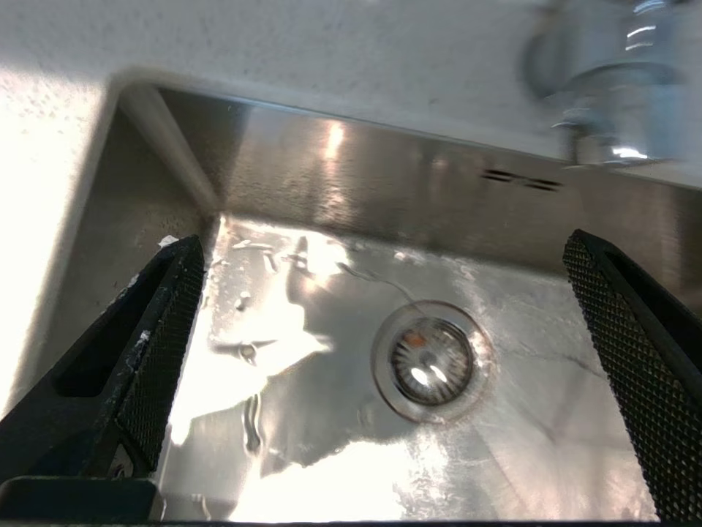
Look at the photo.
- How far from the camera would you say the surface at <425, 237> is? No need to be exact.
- Looks like 0.47 meters.
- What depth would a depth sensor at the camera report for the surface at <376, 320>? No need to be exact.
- Estimated at 0.49 meters.
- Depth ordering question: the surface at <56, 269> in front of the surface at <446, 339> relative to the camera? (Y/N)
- Y
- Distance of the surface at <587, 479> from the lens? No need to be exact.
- 0.47 meters.
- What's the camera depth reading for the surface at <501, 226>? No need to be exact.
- 0.42 meters.
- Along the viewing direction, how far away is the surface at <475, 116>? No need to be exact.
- 0.32 meters from the camera.
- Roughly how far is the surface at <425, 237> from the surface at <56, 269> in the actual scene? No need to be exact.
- My estimate is 0.31 meters.
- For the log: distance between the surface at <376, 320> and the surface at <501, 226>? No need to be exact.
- Around 0.16 meters, point to point.
